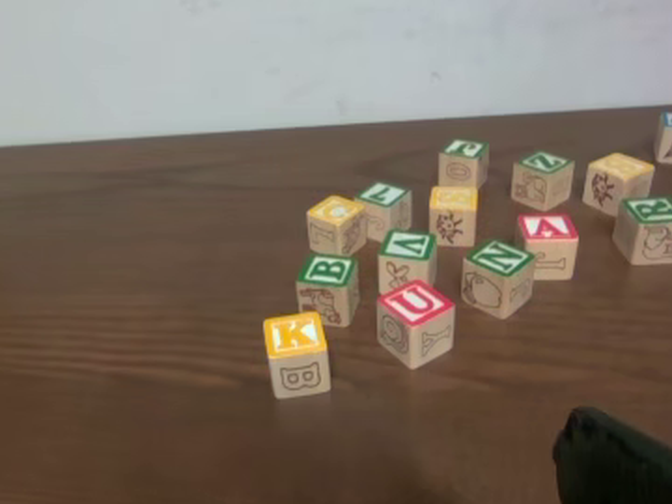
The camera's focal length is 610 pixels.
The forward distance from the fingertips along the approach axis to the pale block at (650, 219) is 9.9 inches.
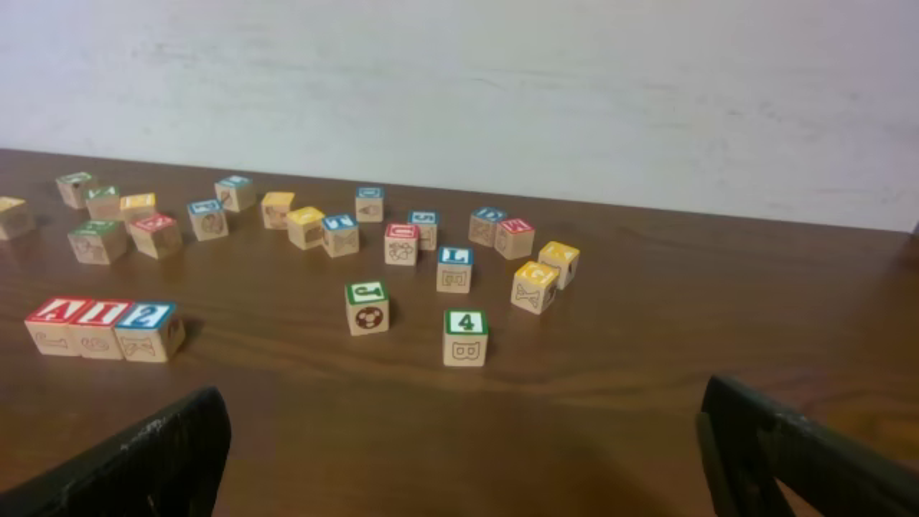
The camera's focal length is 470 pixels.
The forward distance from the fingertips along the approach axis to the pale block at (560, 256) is 12.6 inches.
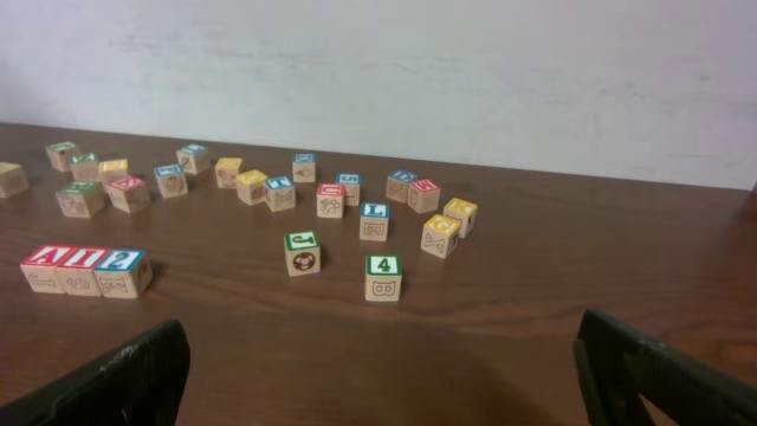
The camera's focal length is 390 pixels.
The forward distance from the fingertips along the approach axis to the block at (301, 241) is 9.6 inches.
